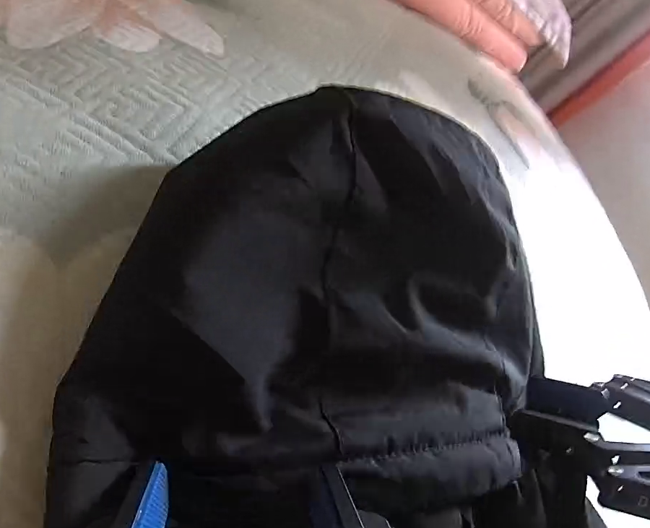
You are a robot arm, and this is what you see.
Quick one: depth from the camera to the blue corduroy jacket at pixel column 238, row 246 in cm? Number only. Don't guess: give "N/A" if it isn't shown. N/A
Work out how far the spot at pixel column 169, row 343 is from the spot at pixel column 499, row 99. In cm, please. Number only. 71.6
